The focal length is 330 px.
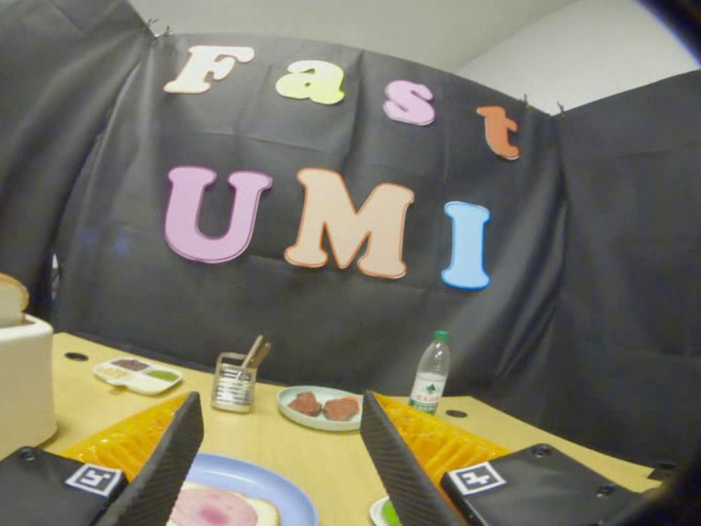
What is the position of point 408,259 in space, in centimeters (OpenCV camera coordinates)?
(18.4, -1.3, 103.4)

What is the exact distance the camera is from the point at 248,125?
0.943 m

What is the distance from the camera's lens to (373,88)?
3.609ft

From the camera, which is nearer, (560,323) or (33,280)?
(33,280)

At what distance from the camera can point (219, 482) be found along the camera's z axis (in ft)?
0.833

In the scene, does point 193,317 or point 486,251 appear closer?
point 193,317

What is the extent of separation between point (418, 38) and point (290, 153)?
2.288m

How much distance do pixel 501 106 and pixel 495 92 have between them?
105mm

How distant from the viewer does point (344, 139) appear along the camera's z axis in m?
1.025

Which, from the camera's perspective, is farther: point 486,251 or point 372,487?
point 486,251

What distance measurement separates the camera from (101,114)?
0.735 m

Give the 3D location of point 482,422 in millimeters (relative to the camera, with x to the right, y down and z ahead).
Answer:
(314, 399, 619)

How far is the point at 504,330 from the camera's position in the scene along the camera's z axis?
1.072 metres

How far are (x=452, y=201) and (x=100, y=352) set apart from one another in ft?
3.978

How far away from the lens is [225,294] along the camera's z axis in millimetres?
865

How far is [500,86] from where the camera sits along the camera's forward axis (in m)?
1.946

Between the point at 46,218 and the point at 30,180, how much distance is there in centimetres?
14.2
